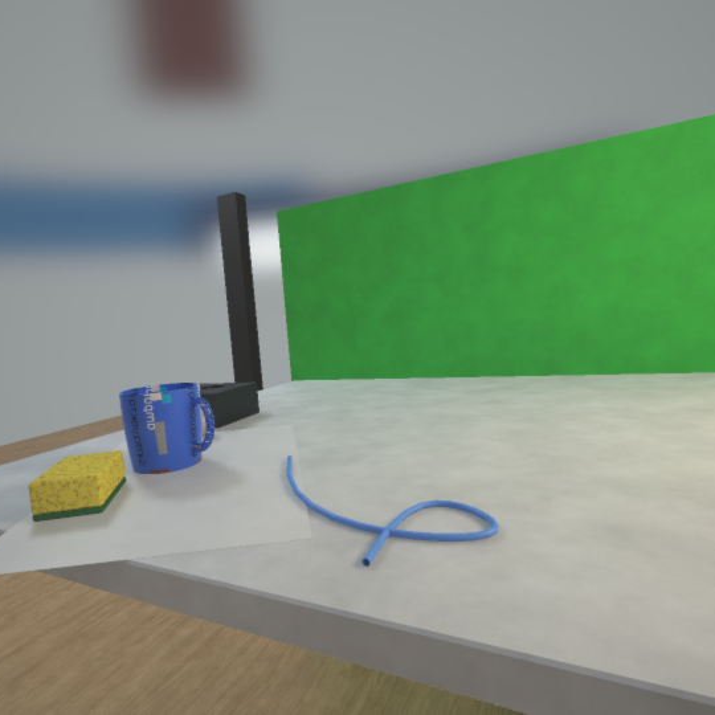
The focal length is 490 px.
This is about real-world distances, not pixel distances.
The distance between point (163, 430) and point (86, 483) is 118 mm.
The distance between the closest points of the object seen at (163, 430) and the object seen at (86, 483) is 22 mm.
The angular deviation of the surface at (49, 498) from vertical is 0°.
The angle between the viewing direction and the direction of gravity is 85°.
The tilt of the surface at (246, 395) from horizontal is 90°.
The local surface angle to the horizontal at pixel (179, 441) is 85°.
